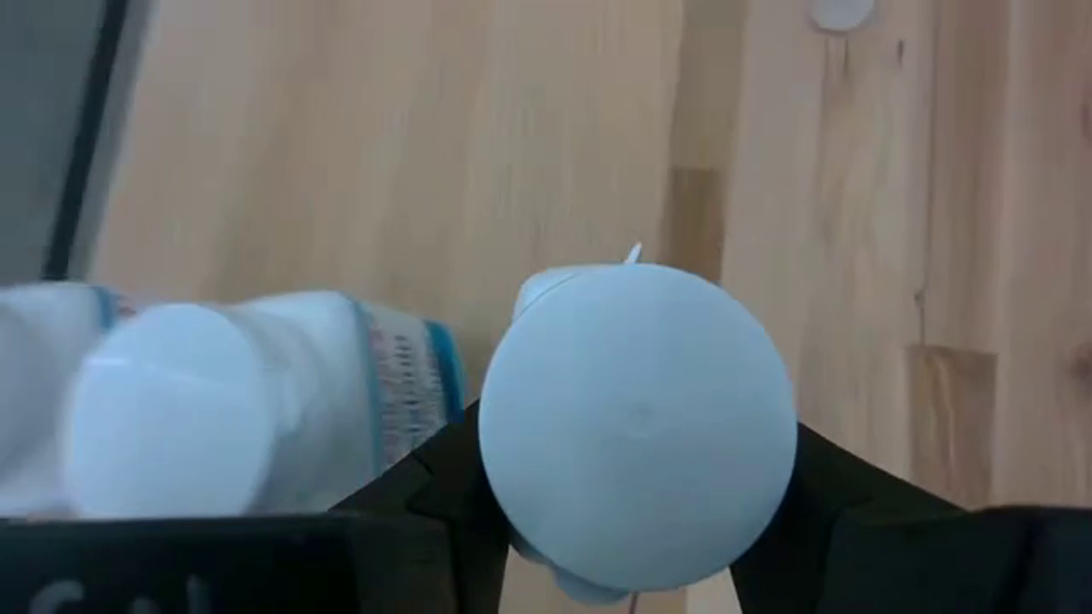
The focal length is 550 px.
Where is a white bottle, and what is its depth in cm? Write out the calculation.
Location: (635, 418)
Edges: (481, 458), (793, 389)
Apparent size = √((793 - 481)² + (458 - 389)²) = 320 px
Physical size ≈ 4.1 cm
Distance from the camera = focal length · physical size / apparent size = 550 · 4.1 / 320 = 7.0 cm
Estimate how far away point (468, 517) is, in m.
0.068
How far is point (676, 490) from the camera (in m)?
0.067
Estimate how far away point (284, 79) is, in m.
0.194
